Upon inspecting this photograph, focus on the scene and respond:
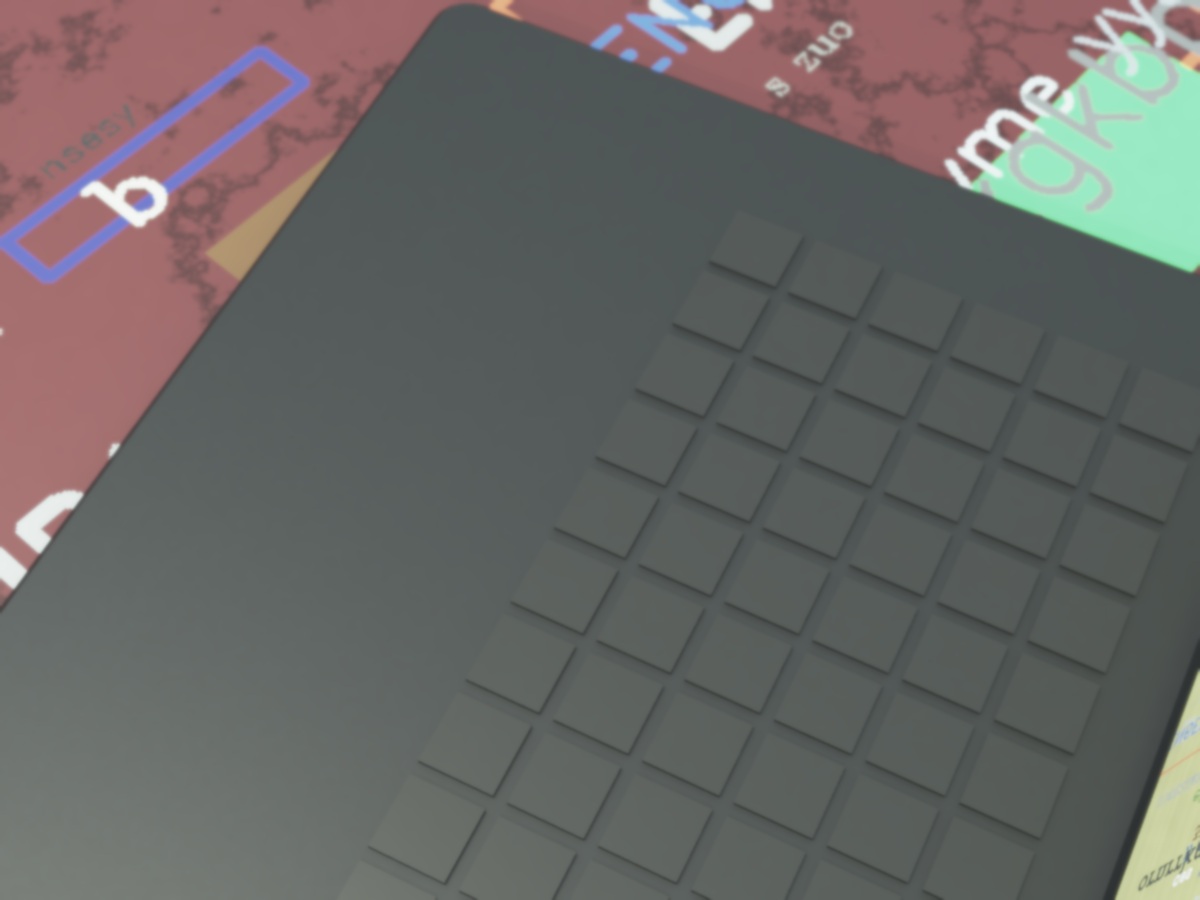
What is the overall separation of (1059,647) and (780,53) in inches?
6.91

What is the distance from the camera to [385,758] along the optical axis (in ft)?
1.250

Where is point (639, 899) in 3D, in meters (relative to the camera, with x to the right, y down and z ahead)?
(0.007, 0.082, 0.366)

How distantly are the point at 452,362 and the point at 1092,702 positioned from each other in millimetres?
150

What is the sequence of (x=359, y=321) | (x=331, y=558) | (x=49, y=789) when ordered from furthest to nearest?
1. (x=359, y=321)
2. (x=331, y=558)
3. (x=49, y=789)

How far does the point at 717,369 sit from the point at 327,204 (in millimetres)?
97

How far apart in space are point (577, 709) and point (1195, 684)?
0.118 meters

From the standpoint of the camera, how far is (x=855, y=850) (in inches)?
14.64

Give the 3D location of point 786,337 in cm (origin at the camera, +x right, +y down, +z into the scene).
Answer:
(4.0, -2.4, 43.3)

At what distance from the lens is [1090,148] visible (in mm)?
480

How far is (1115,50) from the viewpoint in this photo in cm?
49.7

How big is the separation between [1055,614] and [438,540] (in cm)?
12.4

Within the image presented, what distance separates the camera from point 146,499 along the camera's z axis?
1.346 feet

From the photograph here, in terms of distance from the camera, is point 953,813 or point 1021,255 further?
point 1021,255

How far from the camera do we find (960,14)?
50.3cm

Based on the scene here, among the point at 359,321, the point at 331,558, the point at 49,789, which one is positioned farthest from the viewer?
the point at 359,321

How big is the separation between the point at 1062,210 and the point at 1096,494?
0.284ft

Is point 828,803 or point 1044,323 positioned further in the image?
point 1044,323

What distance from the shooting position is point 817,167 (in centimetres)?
46.0

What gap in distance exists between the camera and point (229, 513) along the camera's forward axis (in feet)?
1.342

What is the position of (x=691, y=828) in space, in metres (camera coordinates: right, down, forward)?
(0.017, 0.070, 0.374)

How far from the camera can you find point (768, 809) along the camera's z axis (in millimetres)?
376
